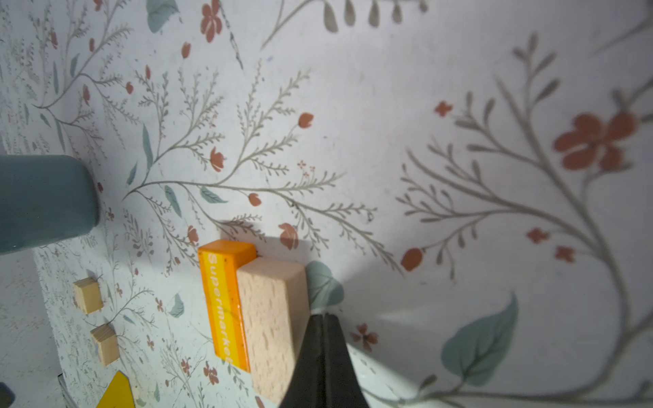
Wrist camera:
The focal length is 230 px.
camera depth of the plain natural wood block seen at (87, 288) (cm): 25.2
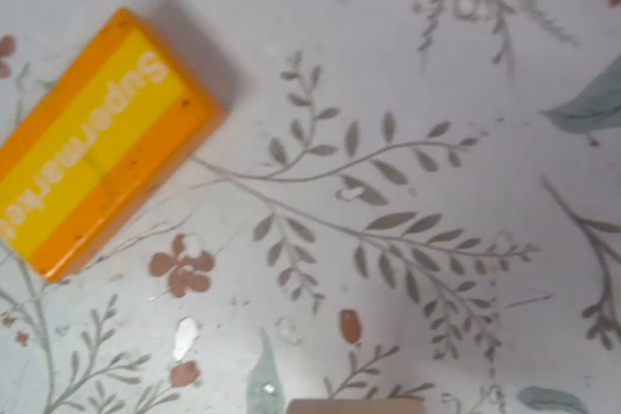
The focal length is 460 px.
camera depth of the yellow block seen at (125, 115) (cm): 10.5
